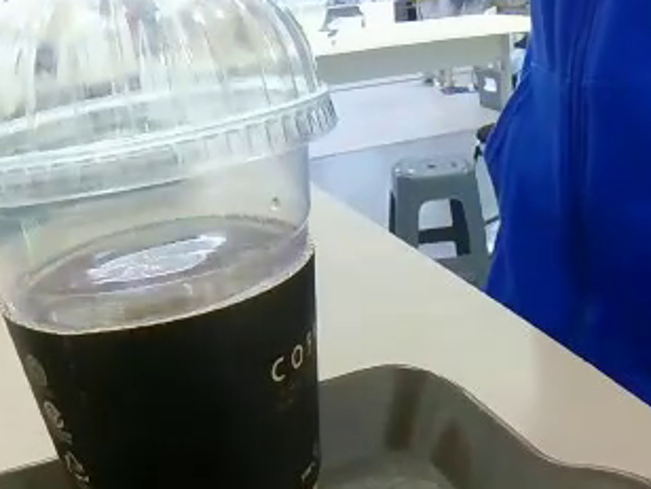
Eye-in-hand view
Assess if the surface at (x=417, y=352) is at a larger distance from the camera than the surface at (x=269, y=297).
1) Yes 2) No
1) Yes
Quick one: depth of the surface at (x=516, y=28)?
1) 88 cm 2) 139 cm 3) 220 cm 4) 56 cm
3) 220 cm
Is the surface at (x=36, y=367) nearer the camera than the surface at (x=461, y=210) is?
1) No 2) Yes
2) Yes
